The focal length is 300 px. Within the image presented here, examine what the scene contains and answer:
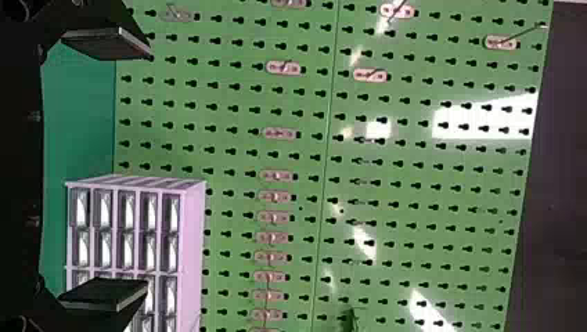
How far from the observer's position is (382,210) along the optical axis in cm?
72.1

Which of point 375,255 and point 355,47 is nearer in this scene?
point 355,47

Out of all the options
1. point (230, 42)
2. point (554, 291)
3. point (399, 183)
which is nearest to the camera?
point (230, 42)

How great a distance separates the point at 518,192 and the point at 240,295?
0.744 meters

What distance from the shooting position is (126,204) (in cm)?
55.4

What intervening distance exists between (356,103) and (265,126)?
8.64 inches

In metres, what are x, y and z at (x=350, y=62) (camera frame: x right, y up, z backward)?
(0.134, 0.242, -0.686)

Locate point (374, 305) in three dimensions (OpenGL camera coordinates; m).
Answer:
(0.205, -0.343, -0.744)

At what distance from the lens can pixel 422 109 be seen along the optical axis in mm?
700

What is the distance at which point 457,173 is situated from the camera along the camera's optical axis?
0.716 m

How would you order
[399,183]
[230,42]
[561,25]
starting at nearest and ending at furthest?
[230,42]
[399,183]
[561,25]

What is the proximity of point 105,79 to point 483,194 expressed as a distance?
91.2 centimetres

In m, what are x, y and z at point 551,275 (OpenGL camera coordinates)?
(0.724, -0.302, -0.829)

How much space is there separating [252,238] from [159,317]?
248 millimetres

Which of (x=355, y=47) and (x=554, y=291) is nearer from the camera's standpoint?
(x=355, y=47)

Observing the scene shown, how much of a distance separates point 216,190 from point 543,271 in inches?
36.16

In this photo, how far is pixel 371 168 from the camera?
2.329 feet

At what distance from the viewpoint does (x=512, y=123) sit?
2.321 ft

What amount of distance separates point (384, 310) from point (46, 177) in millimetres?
772

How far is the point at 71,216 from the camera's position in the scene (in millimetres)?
547

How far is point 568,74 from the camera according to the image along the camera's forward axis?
78.4 cm

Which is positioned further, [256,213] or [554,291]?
[554,291]

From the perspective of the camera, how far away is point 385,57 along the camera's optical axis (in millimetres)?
699
